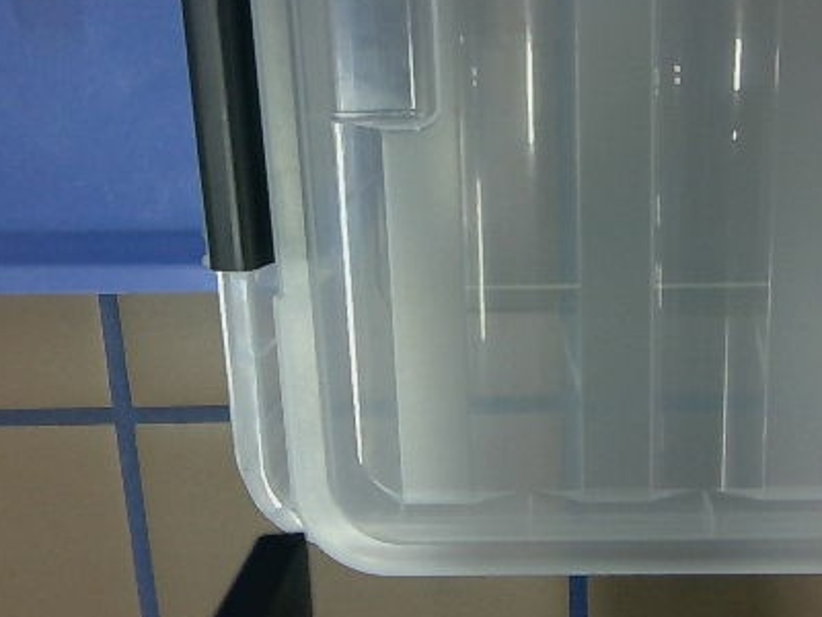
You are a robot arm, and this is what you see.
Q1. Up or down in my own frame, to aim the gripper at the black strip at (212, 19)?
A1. up

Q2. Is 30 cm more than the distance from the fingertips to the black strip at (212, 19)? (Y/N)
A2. Y

